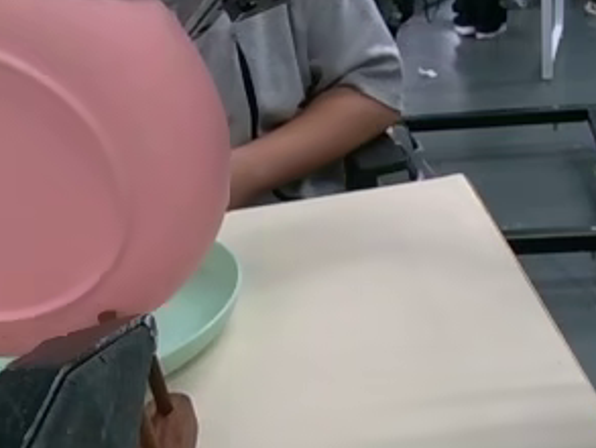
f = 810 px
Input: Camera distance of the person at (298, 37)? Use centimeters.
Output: 98.5
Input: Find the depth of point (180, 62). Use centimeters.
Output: 27.8
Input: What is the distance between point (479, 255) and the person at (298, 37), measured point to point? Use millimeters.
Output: 527
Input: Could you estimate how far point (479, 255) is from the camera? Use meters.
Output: 0.532
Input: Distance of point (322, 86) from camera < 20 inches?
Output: no
